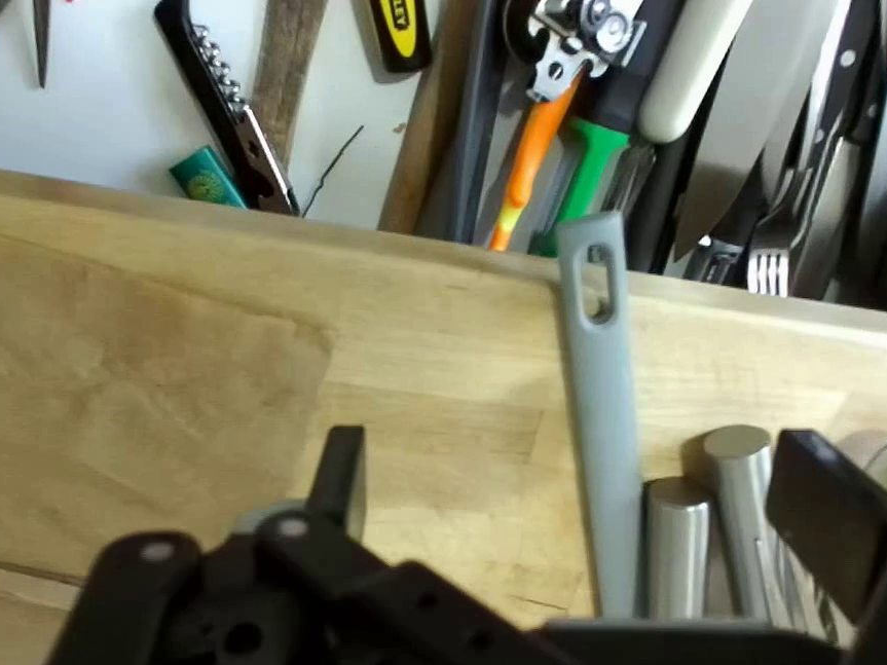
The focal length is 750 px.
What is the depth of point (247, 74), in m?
0.38
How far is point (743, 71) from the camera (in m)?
0.37
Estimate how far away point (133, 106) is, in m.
0.39
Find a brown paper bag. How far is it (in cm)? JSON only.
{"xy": [36, 392], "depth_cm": 24.0}
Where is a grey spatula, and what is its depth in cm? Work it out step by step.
Position in the image: (604, 411)
Opposite edges: (572, 418), (636, 414)
Apparent size = sqrt((636 - 572)**2 + (418 - 414)**2) = 64 px
True size ~ 2.1 cm
Depth = focal length * true size / apparent size = 750 * 2.1 / 64 = 24.6 cm
